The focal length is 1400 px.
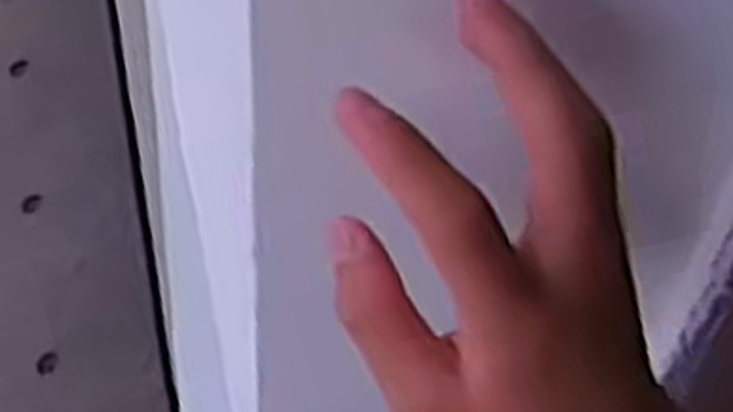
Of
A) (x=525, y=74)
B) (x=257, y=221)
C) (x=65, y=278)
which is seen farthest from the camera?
(x=65, y=278)

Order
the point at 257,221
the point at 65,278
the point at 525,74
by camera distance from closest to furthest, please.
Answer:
the point at 525,74, the point at 257,221, the point at 65,278

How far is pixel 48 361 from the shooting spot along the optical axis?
5.738ft

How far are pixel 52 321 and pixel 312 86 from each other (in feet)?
3.91

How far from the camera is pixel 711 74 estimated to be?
48.0cm

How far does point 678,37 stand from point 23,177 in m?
1.54

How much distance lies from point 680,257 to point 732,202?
42 mm

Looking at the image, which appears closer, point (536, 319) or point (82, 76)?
point (536, 319)

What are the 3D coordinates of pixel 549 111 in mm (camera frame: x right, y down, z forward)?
(45, -23, 346)

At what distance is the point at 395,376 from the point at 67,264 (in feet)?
4.92

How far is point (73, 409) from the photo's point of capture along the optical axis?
1.73 meters

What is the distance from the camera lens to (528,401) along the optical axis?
372 mm

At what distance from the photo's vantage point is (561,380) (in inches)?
14.65

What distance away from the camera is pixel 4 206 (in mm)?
1900

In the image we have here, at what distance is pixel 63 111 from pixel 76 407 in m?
0.45

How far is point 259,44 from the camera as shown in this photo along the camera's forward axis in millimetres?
669

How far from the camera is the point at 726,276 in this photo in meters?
0.51

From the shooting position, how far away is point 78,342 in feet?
5.77

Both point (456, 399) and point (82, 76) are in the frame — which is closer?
point (456, 399)

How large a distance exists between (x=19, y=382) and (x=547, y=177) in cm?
148.4

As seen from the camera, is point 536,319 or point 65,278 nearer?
point 536,319

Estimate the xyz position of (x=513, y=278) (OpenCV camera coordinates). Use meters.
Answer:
(0.037, 0.018, 0.355)

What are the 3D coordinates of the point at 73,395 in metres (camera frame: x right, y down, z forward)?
(-0.366, 0.237, 1.734)
